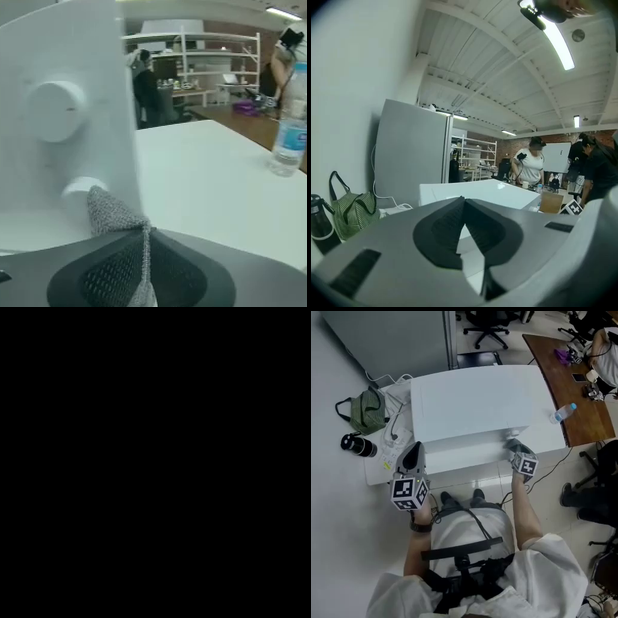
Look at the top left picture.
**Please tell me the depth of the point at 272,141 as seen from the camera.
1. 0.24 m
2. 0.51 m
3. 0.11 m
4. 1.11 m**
2

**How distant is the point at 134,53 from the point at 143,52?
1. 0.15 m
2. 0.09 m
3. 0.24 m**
2

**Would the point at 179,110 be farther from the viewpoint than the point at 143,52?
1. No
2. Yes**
2

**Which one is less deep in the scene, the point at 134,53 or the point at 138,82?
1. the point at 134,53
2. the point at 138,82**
1

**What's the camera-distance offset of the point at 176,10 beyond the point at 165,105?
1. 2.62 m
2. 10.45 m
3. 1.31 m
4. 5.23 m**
3

